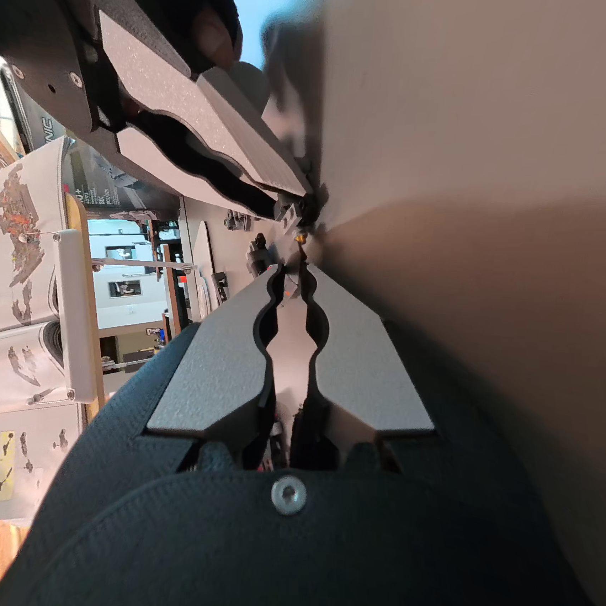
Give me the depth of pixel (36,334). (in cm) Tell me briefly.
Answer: 31.7 centimetres.
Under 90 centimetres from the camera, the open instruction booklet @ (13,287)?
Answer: yes
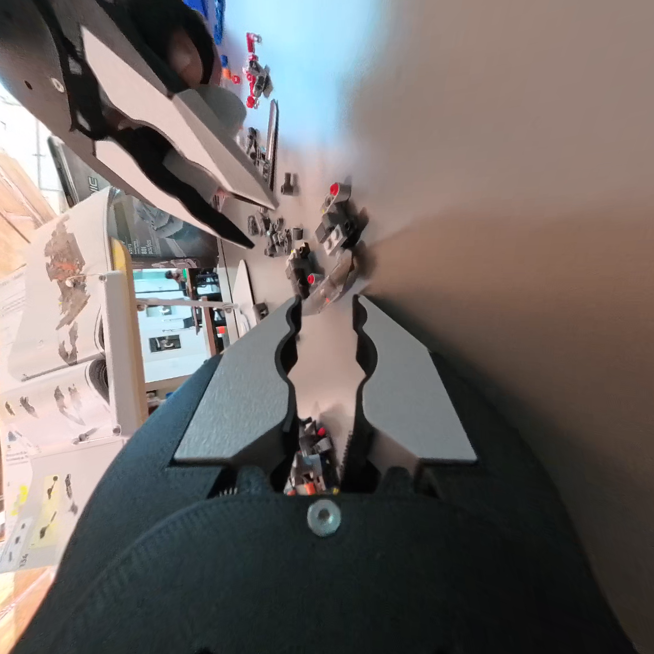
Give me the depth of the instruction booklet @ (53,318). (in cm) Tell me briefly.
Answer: 38.4 centimetres.
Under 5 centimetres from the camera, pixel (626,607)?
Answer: no
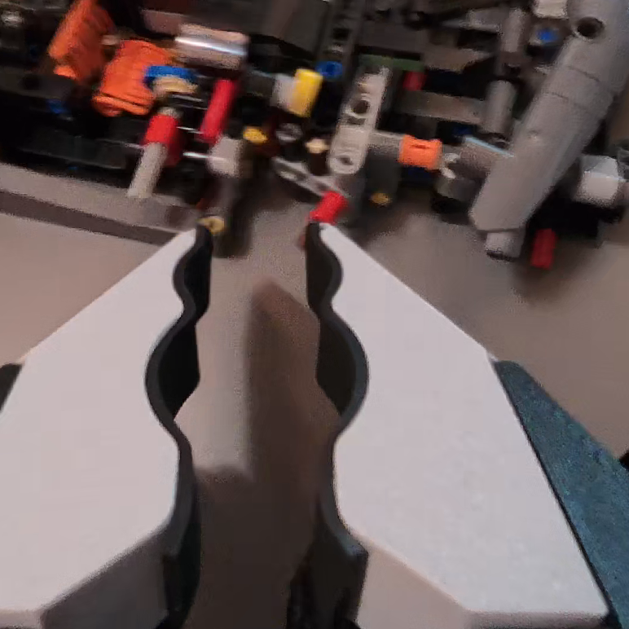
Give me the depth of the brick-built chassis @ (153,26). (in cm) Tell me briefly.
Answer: 16.9 centimetres.
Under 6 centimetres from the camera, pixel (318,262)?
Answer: no
